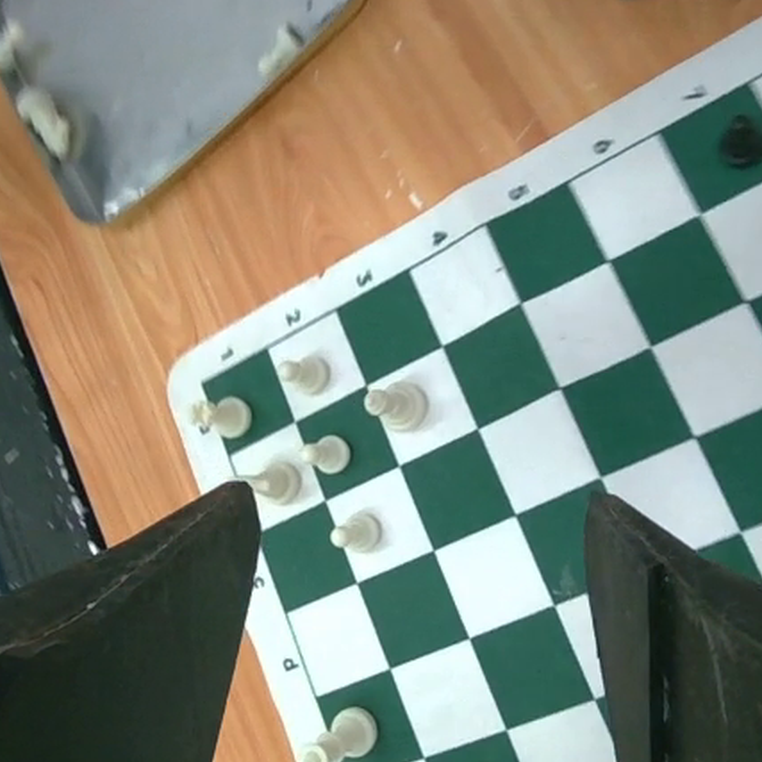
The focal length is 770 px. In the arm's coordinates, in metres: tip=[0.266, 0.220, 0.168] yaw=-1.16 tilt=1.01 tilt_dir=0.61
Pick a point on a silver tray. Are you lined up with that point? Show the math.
Silver tray: at (141, 57)
Spot straight below the gripper: (555, 496)
Gap right in the image ~ -0.200 m
Gap up in the image ~ 0.216 m
Image right, in the arm's axes = (cos(yaw), sin(yaw)) = (cos(-1.16), sin(-1.16)) = (0.399, -0.917)
Image up, in the arm's axes = (-sin(yaw), cos(yaw)) = (0.917, 0.399)
Move = gap right * image right + gap up * image up = -0.200 * (0.399, -0.917) + 0.216 * (0.917, 0.399) = (0.118, 0.270) m
New position = tip + move = (0.266, 0.220) + (0.118, 0.270) = (0.384, 0.490) m
Length of the move = sqrt(0.118**2 + 0.270**2) = 0.295 m
Lined up (within 0.02 m)? 0.295 >= 0.02, so no
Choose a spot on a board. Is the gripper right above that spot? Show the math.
Board: at (595, 300)
Spot straight below the gripper: (555, 496)
Gap right in the image ~ 0.017 m
Gap up in the image ~ 0.074 m
Image right, in the arm's axes = (cos(yaw), sin(yaw)) = (cos(-1.16), sin(-1.16)) = (0.399, -0.917)
Image up, in the arm's axes = (-sin(yaw), cos(yaw)) = (0.917, 0.399)
Move = gap right * image right + gap up * image up = 0.017 * (0.399, -0.917) + 0.074 * (0.917, 0.399) = (0.075, 0.014) m
New position = tip + move = (0.266, 0.220) + (0.075, 0.014) = (0.341, 0.234) m
Length of the move = sqrt(0.075**2 + 0.014**2) = 0.076 m
Lined up (within 0.02 m)? 0.076 >= 0.02, so no
